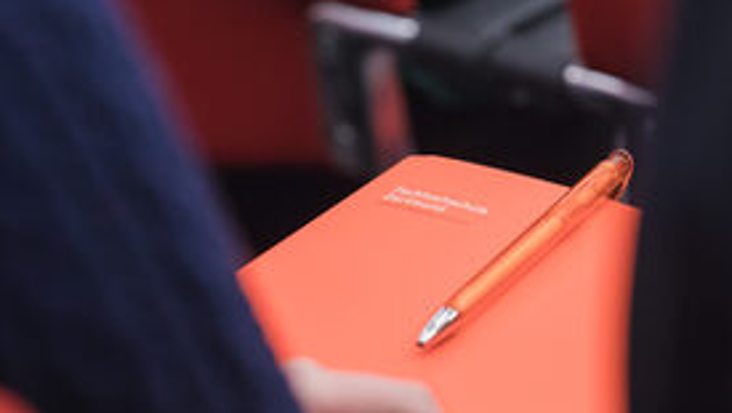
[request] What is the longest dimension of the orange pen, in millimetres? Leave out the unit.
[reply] 136
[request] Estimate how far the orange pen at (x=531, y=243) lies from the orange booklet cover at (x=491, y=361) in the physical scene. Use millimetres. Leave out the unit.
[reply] 75
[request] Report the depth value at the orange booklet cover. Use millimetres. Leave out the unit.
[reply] 951
